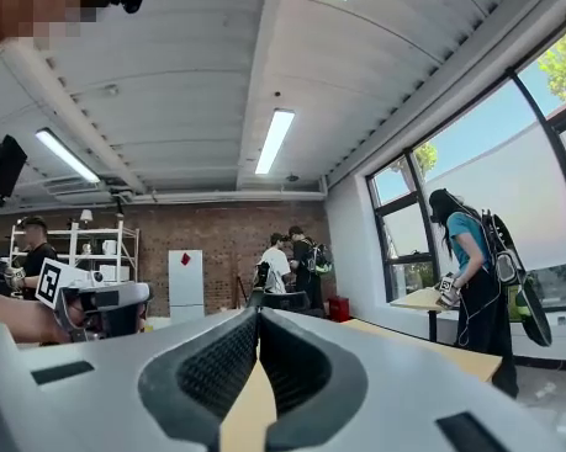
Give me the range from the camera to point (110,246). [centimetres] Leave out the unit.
223.6

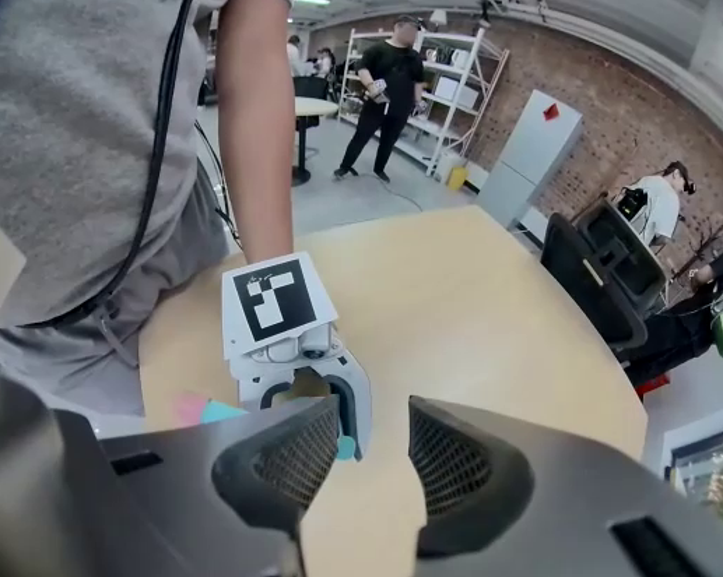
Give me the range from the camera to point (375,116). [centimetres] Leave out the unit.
173.9

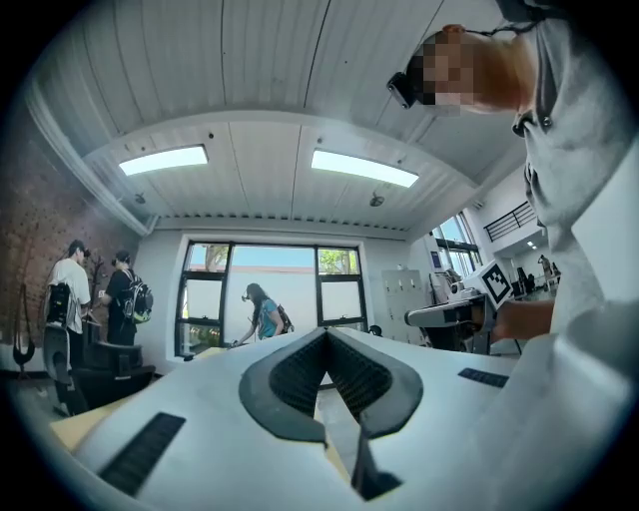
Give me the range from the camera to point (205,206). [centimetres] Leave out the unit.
210.9

